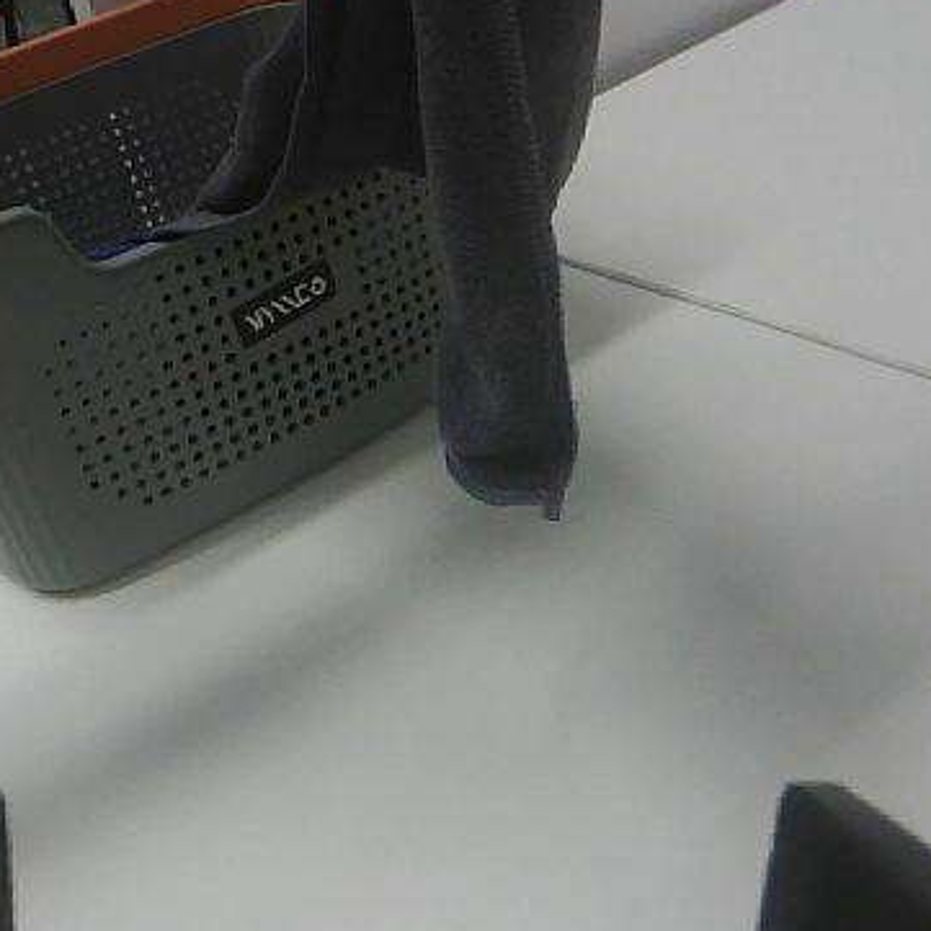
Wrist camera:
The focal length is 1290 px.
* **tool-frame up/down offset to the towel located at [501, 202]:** up: 4 cm
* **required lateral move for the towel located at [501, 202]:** right
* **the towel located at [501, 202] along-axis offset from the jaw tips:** 24 cm
